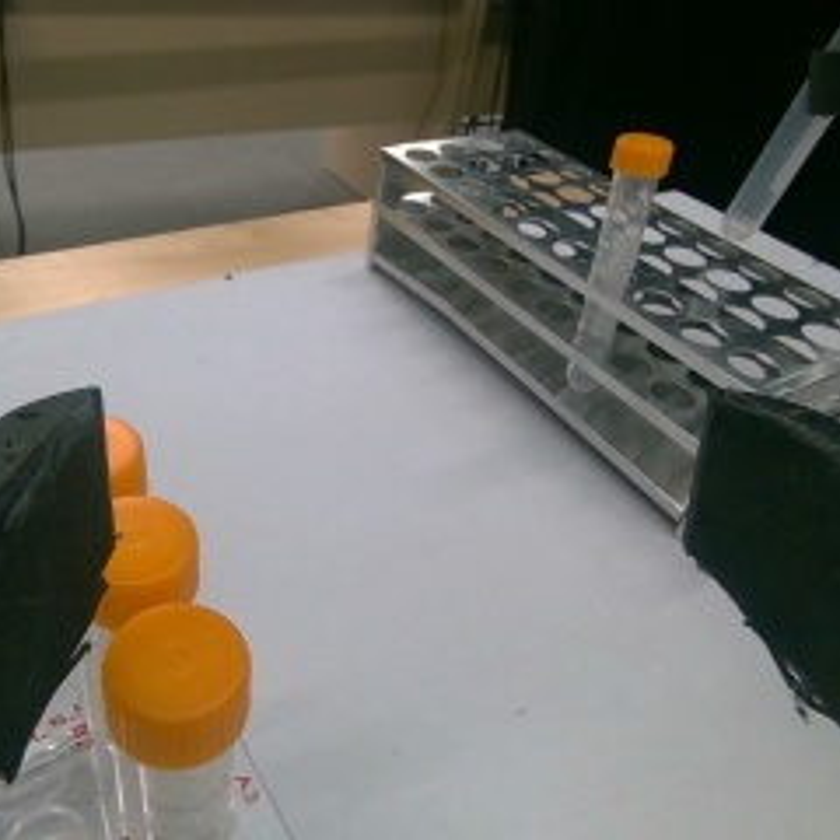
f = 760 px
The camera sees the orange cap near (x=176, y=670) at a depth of 11 centimetres.
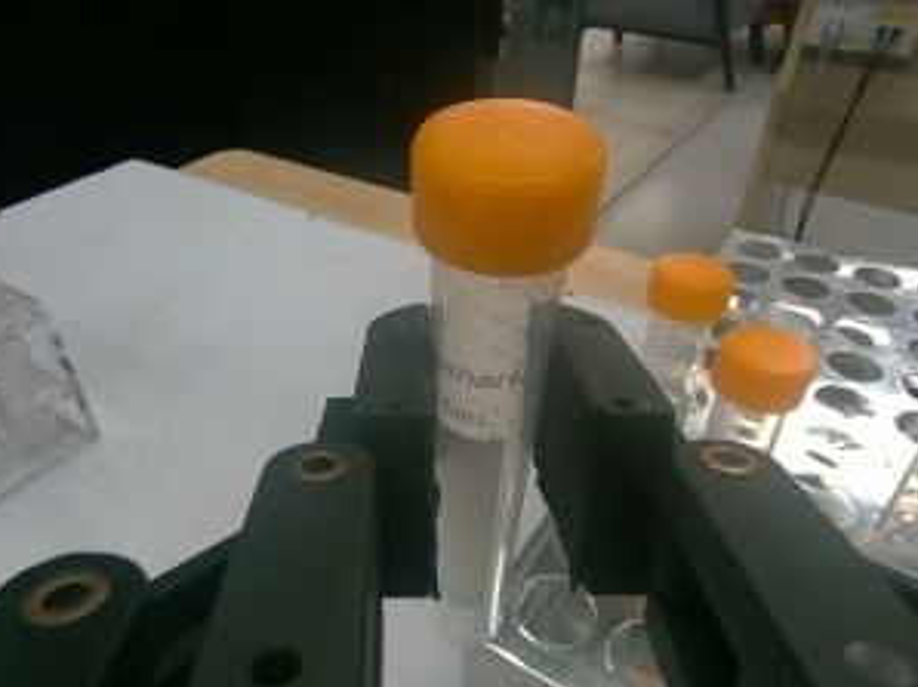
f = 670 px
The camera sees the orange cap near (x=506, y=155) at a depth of 6 centimetres.
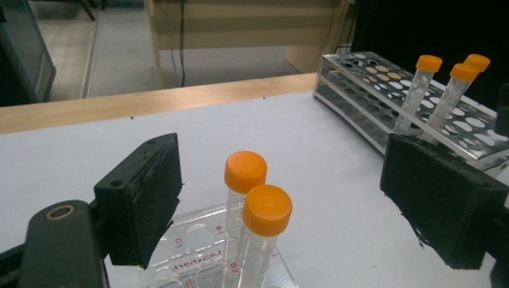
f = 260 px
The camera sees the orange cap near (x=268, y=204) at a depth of 11 centimetres.
